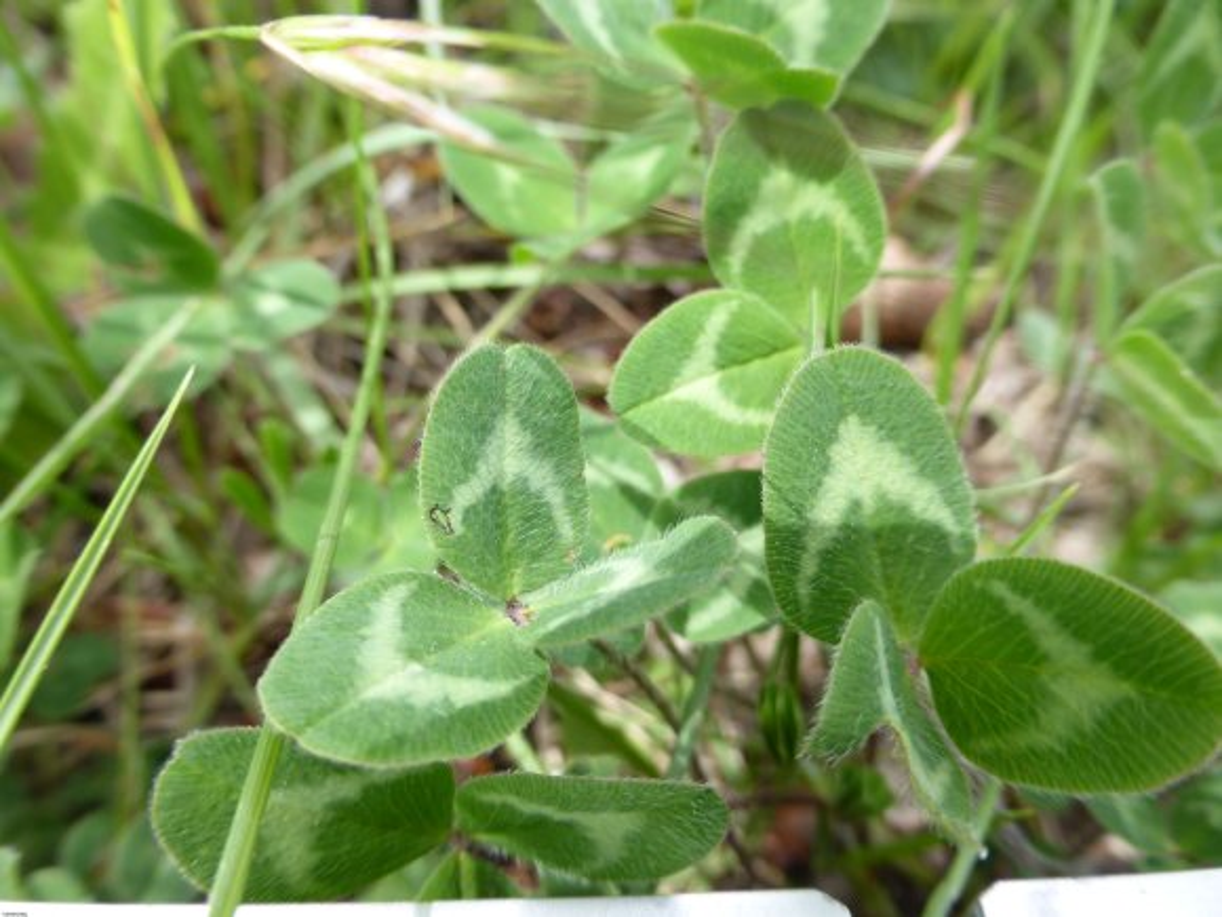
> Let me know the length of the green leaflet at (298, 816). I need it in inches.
about 0.9 inches
